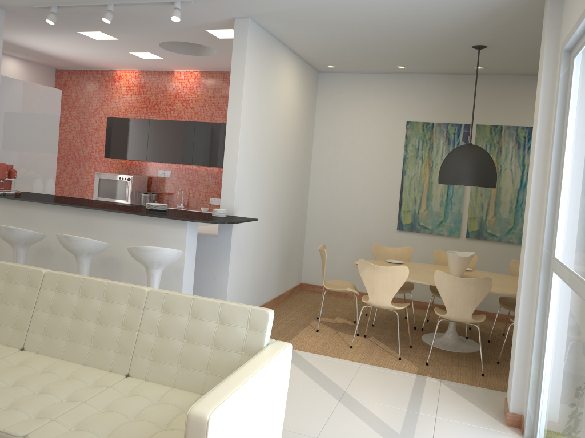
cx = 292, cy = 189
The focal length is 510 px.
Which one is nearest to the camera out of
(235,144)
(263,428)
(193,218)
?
(263,428)

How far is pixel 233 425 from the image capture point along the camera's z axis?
6.99 feet

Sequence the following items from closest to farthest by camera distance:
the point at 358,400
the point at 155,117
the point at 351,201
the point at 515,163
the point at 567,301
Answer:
the point at 567,301 → the point at 358,400 → the point at 515,163 → the point at 351,201 → the point at 155,117

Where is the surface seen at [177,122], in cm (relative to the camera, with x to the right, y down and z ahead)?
(-176, -102, 772)

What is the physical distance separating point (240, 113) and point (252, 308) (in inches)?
106

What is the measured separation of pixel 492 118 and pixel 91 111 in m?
6.43

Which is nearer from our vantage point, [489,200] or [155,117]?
[489,200]

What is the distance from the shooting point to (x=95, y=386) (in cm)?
275

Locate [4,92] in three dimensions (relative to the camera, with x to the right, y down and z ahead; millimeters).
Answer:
(-3275, -1105, 5748)

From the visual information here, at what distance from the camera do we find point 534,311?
3543 millimetres

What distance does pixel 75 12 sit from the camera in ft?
17.6

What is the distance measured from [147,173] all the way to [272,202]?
315 cm

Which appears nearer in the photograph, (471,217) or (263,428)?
(263,428)

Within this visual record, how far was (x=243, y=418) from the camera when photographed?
223 centimetres

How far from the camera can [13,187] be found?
235 inches

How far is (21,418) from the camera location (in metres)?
2.36

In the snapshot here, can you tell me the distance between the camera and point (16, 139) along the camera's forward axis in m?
5.96

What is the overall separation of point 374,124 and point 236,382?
536cm

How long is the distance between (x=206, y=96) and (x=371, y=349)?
4734 mm

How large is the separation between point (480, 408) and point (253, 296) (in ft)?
8.85

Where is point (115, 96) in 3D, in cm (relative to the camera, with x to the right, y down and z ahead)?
(-299, -157, 852)

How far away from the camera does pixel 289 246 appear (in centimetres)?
678

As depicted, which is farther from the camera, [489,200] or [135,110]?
[135,110]
